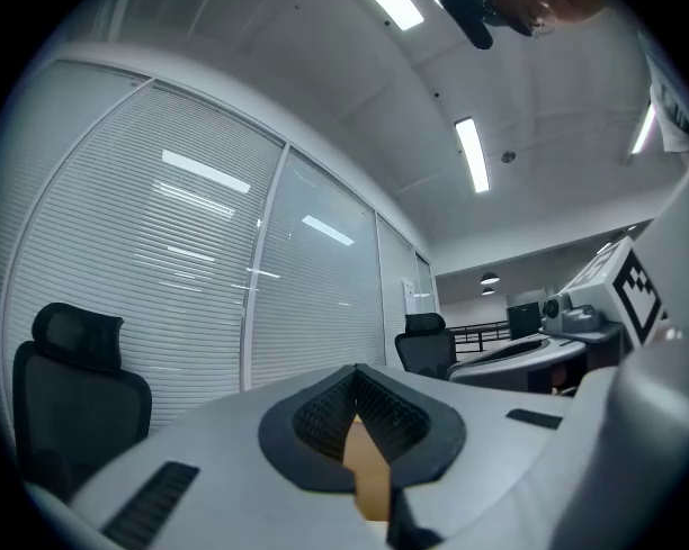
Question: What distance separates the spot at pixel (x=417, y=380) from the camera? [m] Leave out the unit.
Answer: 0.080

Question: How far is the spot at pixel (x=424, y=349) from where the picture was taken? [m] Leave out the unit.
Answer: 1.111

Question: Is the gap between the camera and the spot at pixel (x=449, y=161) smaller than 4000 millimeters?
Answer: yes

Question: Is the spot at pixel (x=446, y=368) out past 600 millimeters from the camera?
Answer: yes

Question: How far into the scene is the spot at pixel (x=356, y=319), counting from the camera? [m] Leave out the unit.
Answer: 1.171

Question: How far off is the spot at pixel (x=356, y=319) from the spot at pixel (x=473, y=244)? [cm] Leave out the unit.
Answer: 303.2

